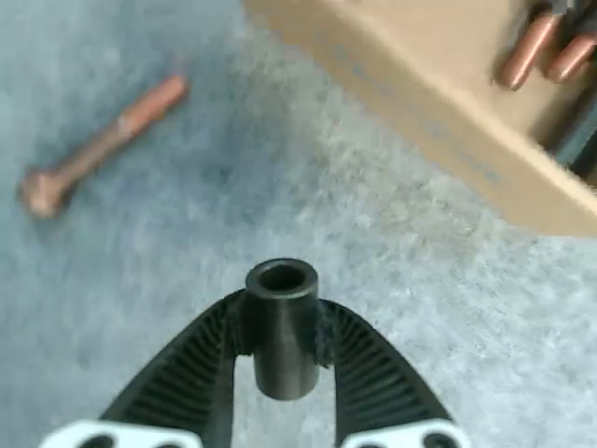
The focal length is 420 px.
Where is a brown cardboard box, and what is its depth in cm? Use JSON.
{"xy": [415, 60], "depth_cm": 12.4}
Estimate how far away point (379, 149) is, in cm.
17.7
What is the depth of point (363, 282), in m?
0.176
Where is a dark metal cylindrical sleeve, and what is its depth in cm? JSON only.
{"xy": [283, 301], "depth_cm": 10.5}
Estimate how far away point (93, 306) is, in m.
0.171
